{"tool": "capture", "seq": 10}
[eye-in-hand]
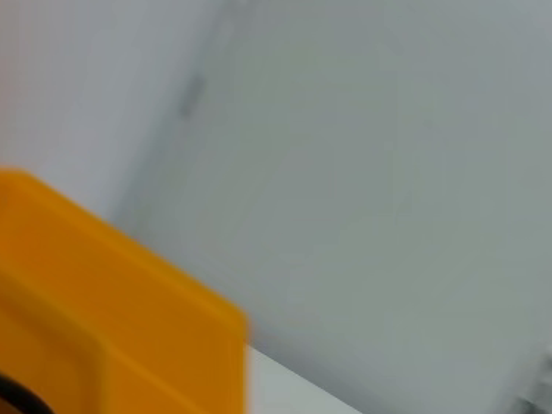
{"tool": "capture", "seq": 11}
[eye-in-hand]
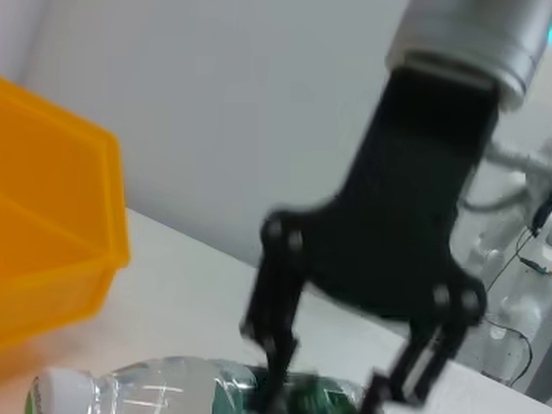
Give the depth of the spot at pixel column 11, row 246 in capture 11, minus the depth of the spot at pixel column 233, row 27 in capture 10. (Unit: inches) -14.0
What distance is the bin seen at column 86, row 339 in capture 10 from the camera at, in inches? 15.1
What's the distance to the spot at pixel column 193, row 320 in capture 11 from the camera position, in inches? 24.9
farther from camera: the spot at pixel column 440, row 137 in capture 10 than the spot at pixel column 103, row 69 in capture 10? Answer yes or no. Yes
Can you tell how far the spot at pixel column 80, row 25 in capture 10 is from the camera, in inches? 23.3
